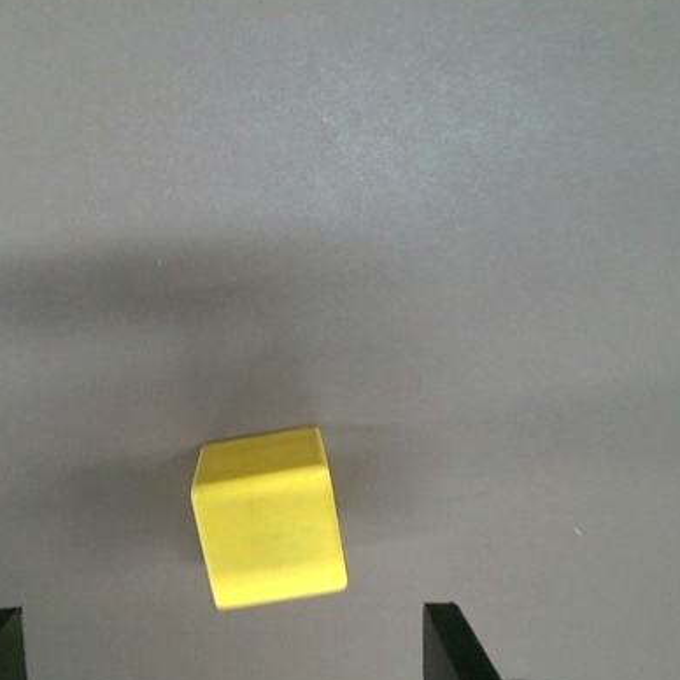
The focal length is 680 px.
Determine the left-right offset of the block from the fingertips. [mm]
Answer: 12 mm to the right
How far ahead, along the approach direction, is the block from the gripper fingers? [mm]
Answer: 82 mm
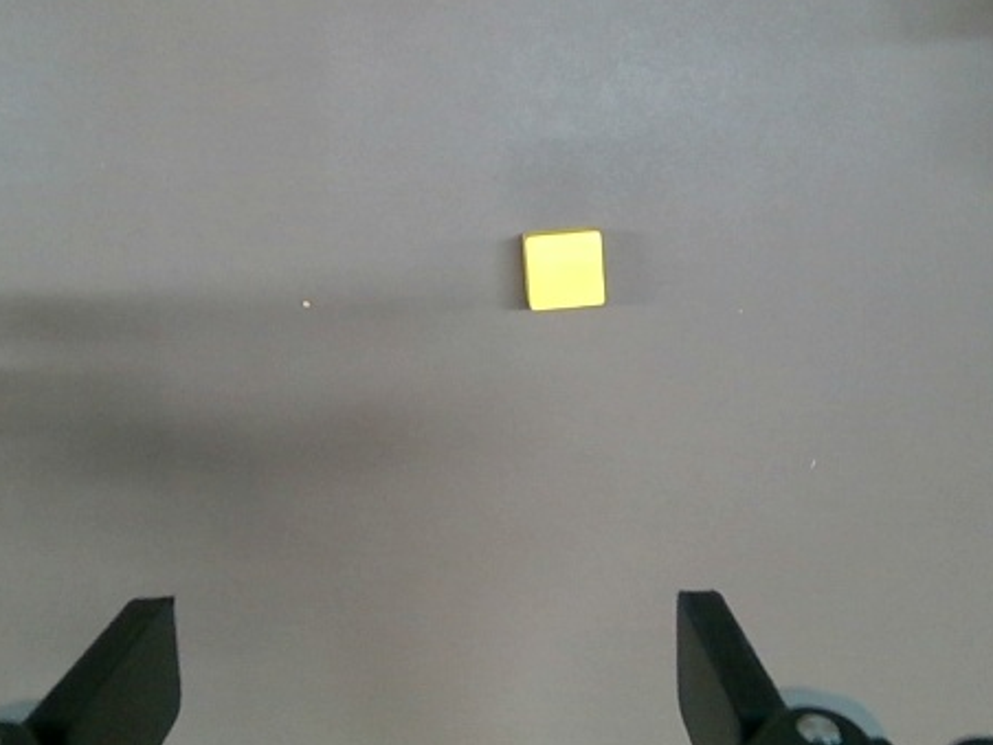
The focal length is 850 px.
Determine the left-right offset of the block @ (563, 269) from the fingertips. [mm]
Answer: 67 mm to the right
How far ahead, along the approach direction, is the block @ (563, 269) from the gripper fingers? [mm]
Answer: 406 mm
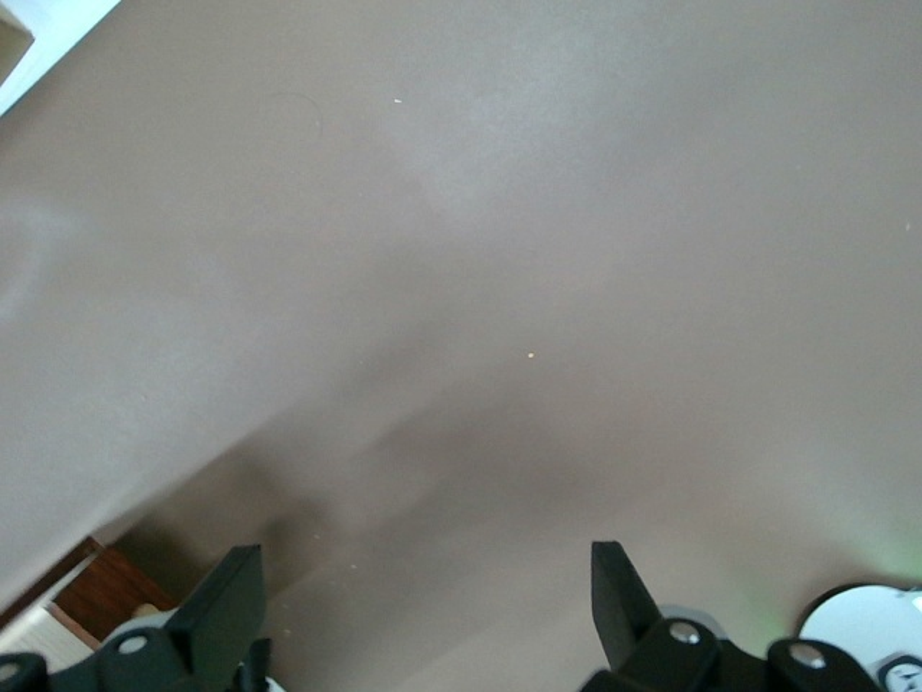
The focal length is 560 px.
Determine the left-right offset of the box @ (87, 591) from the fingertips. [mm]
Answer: 294 mm to the left
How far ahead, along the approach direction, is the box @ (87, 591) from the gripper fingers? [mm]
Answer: 271 mm
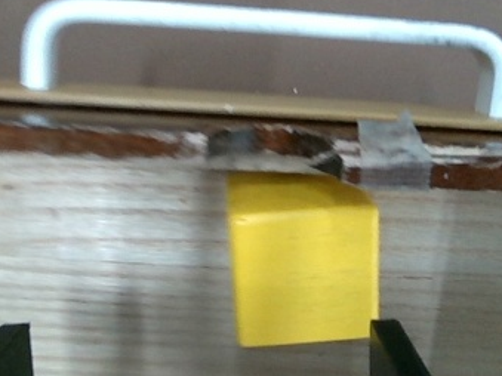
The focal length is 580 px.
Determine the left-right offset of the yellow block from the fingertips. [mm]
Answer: 33 mm to the right
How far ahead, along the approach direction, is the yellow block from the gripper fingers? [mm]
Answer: 25 mm
